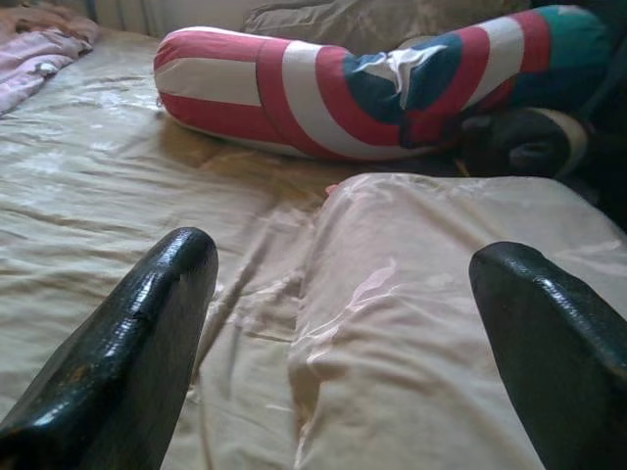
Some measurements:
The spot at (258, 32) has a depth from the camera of 120.7 cm.
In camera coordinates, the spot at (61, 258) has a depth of 48.3 cm.
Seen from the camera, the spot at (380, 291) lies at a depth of 37.3 cm.
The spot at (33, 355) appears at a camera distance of 37.6 cm.
